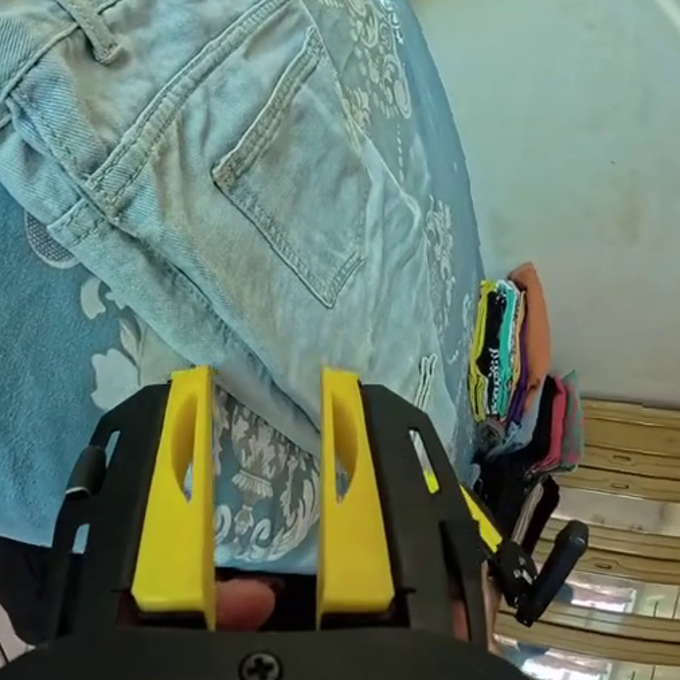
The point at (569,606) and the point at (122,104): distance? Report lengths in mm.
2767 mm
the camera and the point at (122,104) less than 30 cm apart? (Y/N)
Y
